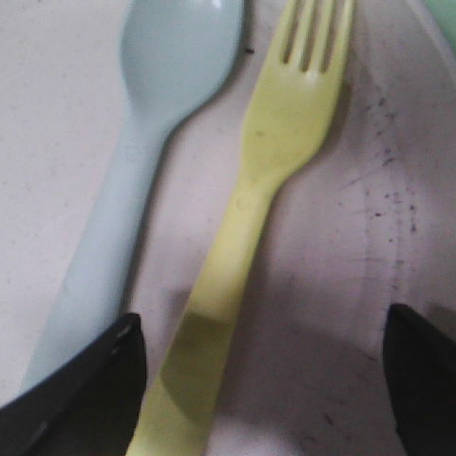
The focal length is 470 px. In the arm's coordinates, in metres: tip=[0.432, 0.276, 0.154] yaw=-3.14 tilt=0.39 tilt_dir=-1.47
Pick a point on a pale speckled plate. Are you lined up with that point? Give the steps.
Pale speckled plate: pixel (386, 220)
Going straight down, the gripper lands at: (276, 327)
Error right in the picture ≈ 0.033 m
Error up in the picture ≈ 0.031 m
Picture right, in the arm's axes = (cos(yaw), sin(yaw)) = (cos(-3.14), sin(-3.14)) = (-1.000, -0.002)
Picture up, in the arm's axes = (-sin(yaw), cos(yaw)) = (0.002, -1.000)
Move = error right × picture right + error up × picture up = 0.033 × (-1.000, -0.002) + 0.031 × (0.002, -1.000) = (-0.033, -0.031) m
New position = tip + move = (0.432, 0.276) + (-0.033, -0.031) = (0.399, 0.245) m
Length of the move = √((-0.033)² + (-0.031)²) = 0.045 m
Lined up (within 0.02 m)? 0.045 ≥ 0.02, so no
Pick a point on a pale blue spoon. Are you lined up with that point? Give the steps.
Pale blue spoon: pixel (180, 43)
Going straight down, the gripper lands at: (276, 327)
Error right in the picture ≈ -0.024 m
Error up in the picture ≈ 0.080 m
Picture right, in the arm's axes = (cos(yaw), sin(yaw)) = (cos(-3.14), sin(-3.14)) = (-1.000, -0.002)
Picture up, in the arm's axes = (-sin(yaw), cos(yaw)) = (0.002, -1.000)
Move = error right × picture right + error up × picture up = -0.024 × (-1.000, -0.002) + 0.080 × (0.002, -1.000) = (0.024, -0.080) m
New position = tip + move = (0.432, 0.276) + (0.024, -0.080) = (0.456, 0.196) m
Length of the move = √(0.024² + (-0.080)²) = 0.084 m
Lined up (within 0.02 m)? 0.084 ≥ 0.02, so no
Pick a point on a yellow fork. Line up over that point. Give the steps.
Yellow fork: pixel (294, 104)
Going straight down, the gripper lands at: (276, 327)
Error right in the picture ≈ 0.007 m
Error up in the picture ≈ 0.063 m
Picture right, in the arm's axes = (cos(yaw), sin(yaw)) = (cos(-3.14), sin(-3.14)) = (-1.000, -0.002)
Picture up, in the arm's axes = (-sin(yaw), cos(yaw)) = (0.002, -1.000)
Move = error right × picture right + error up × picture up = 0.007 × (-1.000, -0.002) + 0.063 × (0.002, -1.000) = (-0.007, -0.063) m
New position = tip + move = (0.432, 0.276) + (-0.007, -0.063) = (0.425, 0.213) m
Length of the move = √((-0.007)² + (-0.063)²) = 0.063 m
Already lined up (within 0.02 m)? 0.063 ≥ 0.02, so no
